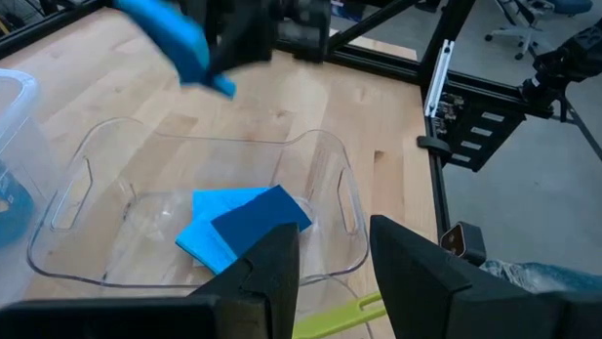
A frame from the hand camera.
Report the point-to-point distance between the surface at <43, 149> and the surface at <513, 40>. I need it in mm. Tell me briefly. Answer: Straight-line distance, the surface at <43, 149> to the surface at <513, 40>: 4206 millimeters.
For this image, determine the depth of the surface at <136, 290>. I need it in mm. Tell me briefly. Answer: The camera is separated from the surface at <136, 290> by 311 millimeters.
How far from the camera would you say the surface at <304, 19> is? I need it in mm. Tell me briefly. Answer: In camera coordinates, the surface at <304, 19> has a depth of 278 millimeters.
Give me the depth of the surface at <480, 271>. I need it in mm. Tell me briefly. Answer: From where the picture was taken, the surface at <480, 271> is about 66 millimeters away.
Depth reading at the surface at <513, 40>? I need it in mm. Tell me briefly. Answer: Seen from the camera, the surface at <513, 40> lies at a depth of 3367 millimeters.
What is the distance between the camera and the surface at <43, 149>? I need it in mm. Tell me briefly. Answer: Looking through the camera, the surface at <43, 149> is about 322 millimeters away.
